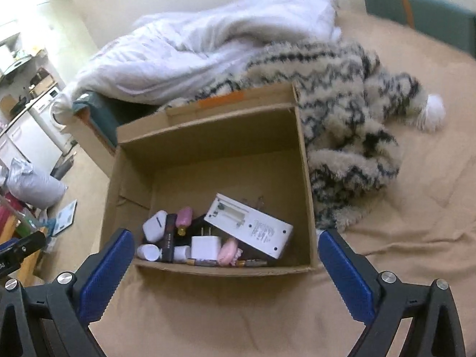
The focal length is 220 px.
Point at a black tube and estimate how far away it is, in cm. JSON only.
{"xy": [168, 235], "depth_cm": 32.0}
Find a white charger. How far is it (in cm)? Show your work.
Pixel: (206, 248)
Opposite edges: (205, 260), (206, 235)
Size in pixels = √((206 − 205)² + (260 − 235)²) = 25 px
Actual size ≈ 3.5 cm
Depth = focal length × actual size ÷ size in pixels = 220 × 3.5 ÷ 25 = 30.8 cm
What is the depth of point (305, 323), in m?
0.203
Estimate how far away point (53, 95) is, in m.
2.211
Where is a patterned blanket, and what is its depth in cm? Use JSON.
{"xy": [348, 119], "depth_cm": 29.2}
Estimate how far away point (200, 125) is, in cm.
29.3
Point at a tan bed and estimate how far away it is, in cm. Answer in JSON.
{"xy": [410, 206], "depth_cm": 24.0}
